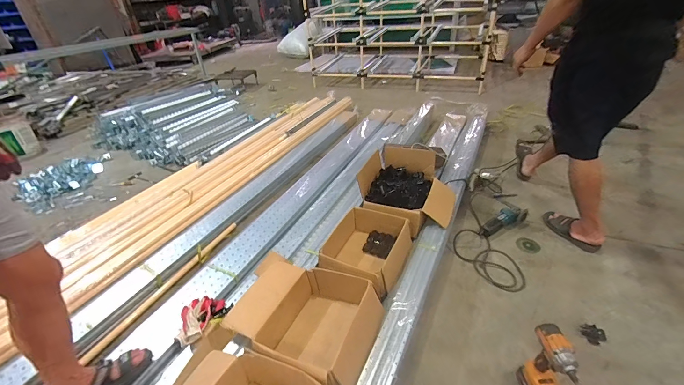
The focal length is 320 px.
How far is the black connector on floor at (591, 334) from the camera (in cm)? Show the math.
Opposite edges: (583, 323), (602, 342)
Physical span ≈ 9.5 cm
Span in the image = sqrt((602 - 583)^2 + (342 - 323)^2) = 27 px
Distance from the camera = focal length * physical span / span in the image = 320 * 9.5 / 27 = 112.6 cm
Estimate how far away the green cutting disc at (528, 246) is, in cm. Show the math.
Opposite edges: (515, 241), (540, 249)
Physical span ≈ 12.3 cm
Span in the image = sqrt((540 - 515)^2 + (249 - 241)^2) = 26 px
Distance from the camera = focal length * physical span / span in the image = 320 * 12.3 / 26 = 151.4 cm
